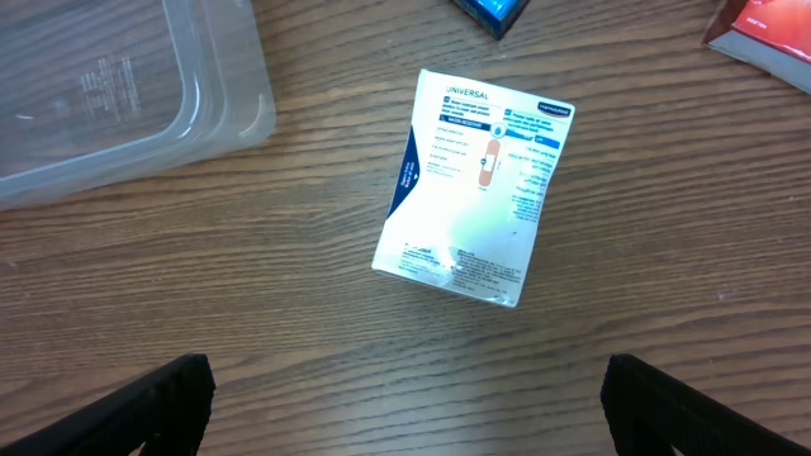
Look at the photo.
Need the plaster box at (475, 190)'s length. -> 10.6 centimetres
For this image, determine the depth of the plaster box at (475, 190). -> 20.9 centimetres
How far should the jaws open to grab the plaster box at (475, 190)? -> 7.3 centimetres
